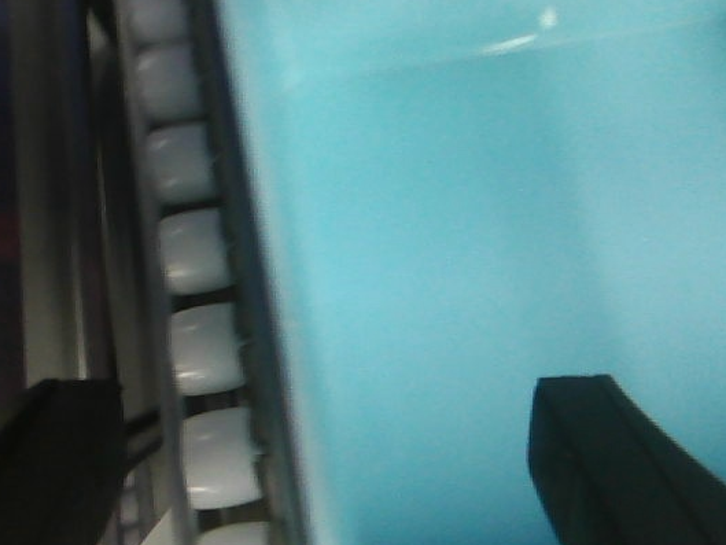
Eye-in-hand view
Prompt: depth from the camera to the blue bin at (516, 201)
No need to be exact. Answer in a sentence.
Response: The estimated depth of the blue bin at (516, 201) from the camera is 10 in.

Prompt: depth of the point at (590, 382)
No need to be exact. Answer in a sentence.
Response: The estimated depth of the point at (590, 382) from the camera is 4 in.

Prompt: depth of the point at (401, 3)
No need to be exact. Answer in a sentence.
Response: The estimated depth of the point at (401, 3) from the camera is 9 in.

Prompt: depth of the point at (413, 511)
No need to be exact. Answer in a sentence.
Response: The estimated depth of the point at (413, 511) from the camera is 9 in.

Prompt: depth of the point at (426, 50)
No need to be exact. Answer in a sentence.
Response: The estimated depth of the point at (426, 50) from the camera is 10 in.

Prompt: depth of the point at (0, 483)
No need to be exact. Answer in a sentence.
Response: The estimated depth of the point at (0, 483) from the camera is 3 in.

